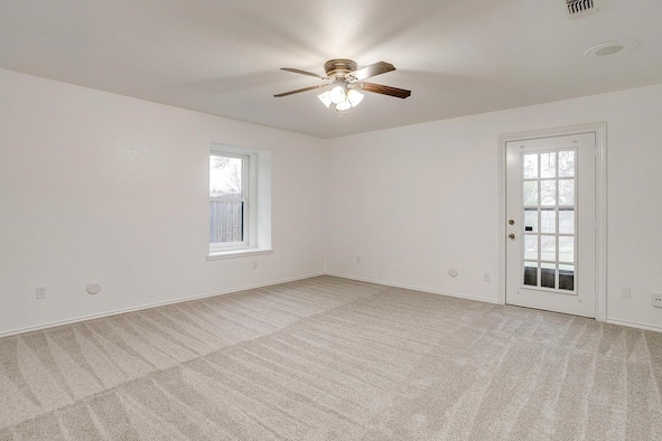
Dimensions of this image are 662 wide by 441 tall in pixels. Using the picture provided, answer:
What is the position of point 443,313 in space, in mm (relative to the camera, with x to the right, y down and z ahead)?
(1295, 1076, 4029)

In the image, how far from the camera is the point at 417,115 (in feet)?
15.2

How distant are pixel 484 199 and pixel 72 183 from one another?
188 inches

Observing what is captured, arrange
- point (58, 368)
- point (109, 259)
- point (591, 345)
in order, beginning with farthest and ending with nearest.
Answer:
point (109, 259)
point (591, 345)
point (58, 368)

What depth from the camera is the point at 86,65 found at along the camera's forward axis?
301cm

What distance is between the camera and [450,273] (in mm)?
4852

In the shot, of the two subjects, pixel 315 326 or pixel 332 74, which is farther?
pixel 315 326

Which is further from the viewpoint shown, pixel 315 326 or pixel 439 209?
pixel 439 209

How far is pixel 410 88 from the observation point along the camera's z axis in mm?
3553

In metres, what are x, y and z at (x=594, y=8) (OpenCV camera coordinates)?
(1.57, -1.26, 2.03)

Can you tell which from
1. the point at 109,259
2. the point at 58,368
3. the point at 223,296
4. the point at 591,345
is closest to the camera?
the point at 58,368

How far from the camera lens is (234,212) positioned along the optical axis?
5475 millimetres

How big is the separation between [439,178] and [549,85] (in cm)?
181

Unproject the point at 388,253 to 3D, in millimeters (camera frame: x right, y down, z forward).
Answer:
(912, 521, 5535)

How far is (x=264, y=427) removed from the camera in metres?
1.96

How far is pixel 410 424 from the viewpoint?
199 centimetres

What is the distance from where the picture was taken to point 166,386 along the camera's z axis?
7.75 ft

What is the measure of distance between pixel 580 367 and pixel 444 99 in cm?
285

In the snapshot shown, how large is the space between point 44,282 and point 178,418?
2.44 m

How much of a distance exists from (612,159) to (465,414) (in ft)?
10.7

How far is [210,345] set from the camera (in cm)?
308

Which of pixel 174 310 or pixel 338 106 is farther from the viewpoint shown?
pixel 174 310

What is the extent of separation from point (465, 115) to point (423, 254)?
2020 mm
